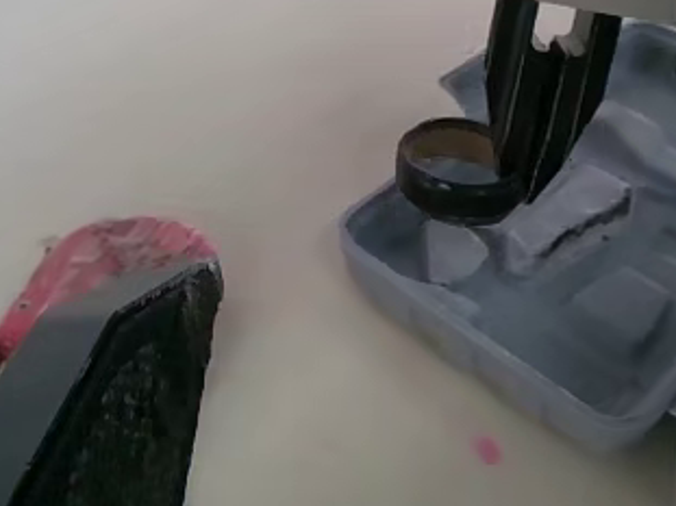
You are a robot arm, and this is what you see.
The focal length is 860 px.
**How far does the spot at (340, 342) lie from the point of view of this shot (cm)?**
25.6

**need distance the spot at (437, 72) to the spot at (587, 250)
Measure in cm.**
11.9

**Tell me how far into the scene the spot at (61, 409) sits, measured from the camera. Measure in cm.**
6.8

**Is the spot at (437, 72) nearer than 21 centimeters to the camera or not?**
Nope

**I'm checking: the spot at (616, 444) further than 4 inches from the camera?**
Yep

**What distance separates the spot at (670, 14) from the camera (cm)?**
15.6

